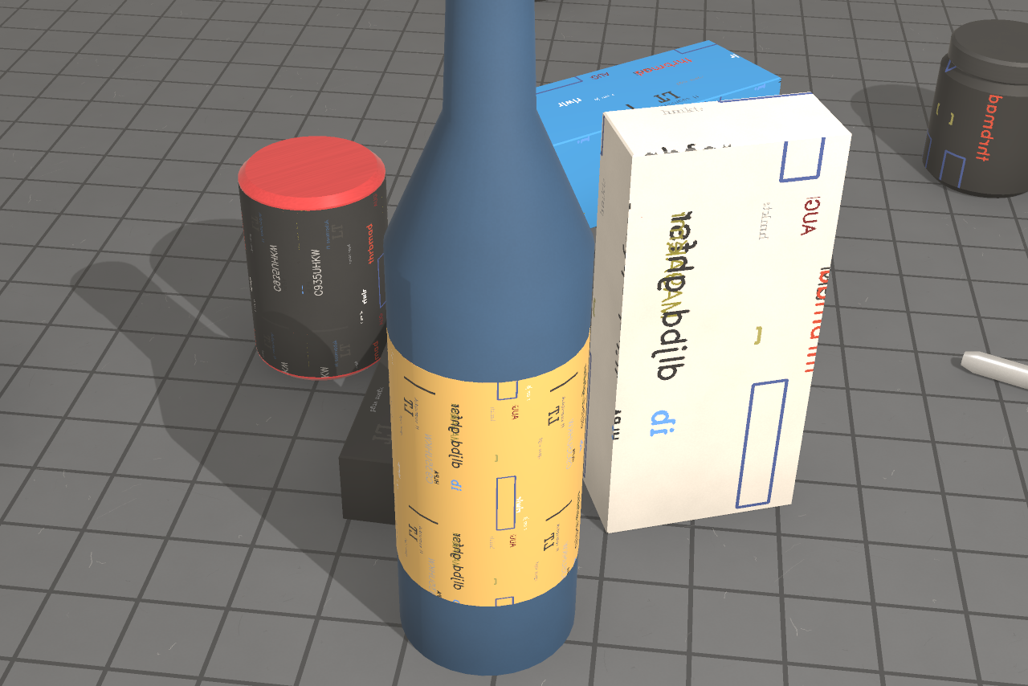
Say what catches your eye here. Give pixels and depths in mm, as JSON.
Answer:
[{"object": "box", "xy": [707, 304], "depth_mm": 600}]

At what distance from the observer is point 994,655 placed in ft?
1.982

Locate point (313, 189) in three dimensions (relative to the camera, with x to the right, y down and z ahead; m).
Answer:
(-0.098, -0.075, 0.702)

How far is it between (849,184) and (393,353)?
0.507 m

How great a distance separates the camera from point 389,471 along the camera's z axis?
2.121ft

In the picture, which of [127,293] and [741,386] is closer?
[741,386]

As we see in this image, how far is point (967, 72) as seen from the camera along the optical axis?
2.938 feet

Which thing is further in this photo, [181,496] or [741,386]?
[181,496]

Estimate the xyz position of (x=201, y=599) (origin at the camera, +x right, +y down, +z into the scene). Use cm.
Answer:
(-13.6, 11.2, 62.5)

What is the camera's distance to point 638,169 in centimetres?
55.5

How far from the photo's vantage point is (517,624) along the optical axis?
577 millimetres

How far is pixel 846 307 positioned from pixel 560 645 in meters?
0.314

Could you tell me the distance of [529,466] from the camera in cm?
53.2

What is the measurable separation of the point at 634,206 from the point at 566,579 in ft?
0.504

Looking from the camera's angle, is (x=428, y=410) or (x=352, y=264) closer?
(x=428, y=410)

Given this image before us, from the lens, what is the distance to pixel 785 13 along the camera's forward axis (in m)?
1.185

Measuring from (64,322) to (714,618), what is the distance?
0.403m

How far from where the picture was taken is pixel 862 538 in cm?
66.3
